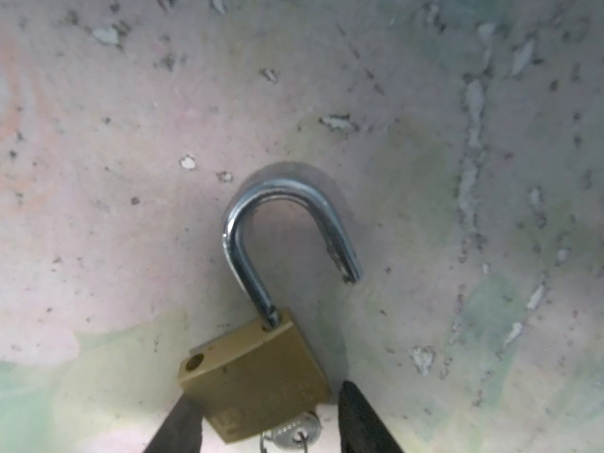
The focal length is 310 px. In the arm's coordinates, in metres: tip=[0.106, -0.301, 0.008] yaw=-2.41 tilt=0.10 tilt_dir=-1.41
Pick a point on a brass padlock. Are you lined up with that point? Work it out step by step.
Brass padlock: at (254, 377)
Going straight down, the gripper lands at: (265, 397)
Gap right in the picture ≈ -0.004 m
Gap up in the picture ≈ 0.015 m
Picture right, in the arm's axes = (cos(yaw), sin(yaw)) = (cos(-2.41), sin(-2.41)) = (-0.744, -0.668)
Picture up, in the arm's axes = (-sin(yaw), cos(yaw)) = (0.668, -0.744)
Move = gap right * picture right + gap up * picture up = -0.004 * (-0.744, -0.668) + 0.015 * (0.668, -0.744) = (0.013, -0.008) m
Target = tip + move = (0.106, -0.301) + (0.013, -0.008) = (0.119, -0.309) m
Distance to move = sqrt(0.013^2 + (-0.008)^2) = 0.015 m
Lined up (within 0.02 m)? 0.015 < 0.02, so yes
